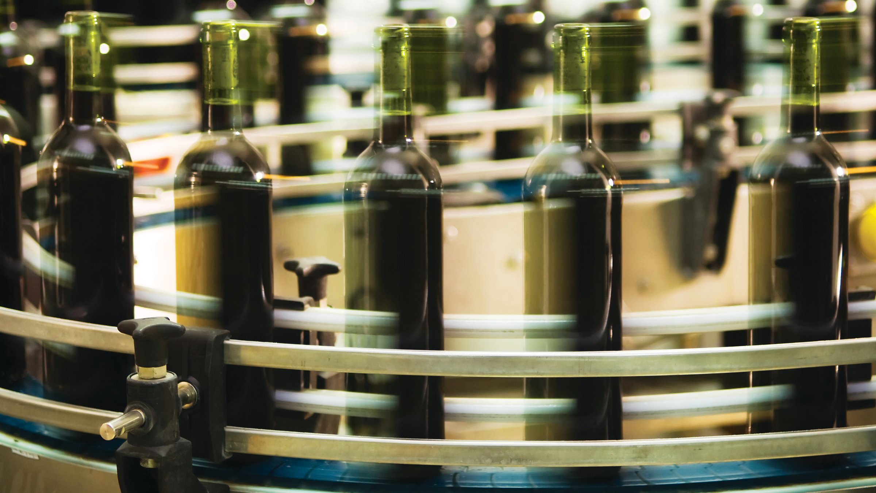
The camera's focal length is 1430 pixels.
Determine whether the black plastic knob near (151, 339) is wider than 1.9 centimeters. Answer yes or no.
Yes.

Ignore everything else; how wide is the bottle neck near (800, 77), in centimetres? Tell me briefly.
2.5 centimeters, roughly.

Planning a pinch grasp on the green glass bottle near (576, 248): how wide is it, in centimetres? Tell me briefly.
Roughly 6.6 centimeters.

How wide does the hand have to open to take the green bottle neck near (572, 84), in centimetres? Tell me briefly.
Around 2.6 centimeters, I'd say.

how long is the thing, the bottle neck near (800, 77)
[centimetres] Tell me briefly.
8.5 centimeters or so.

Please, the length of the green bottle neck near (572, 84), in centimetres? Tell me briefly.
Somewhere around 8.5 centimeters.

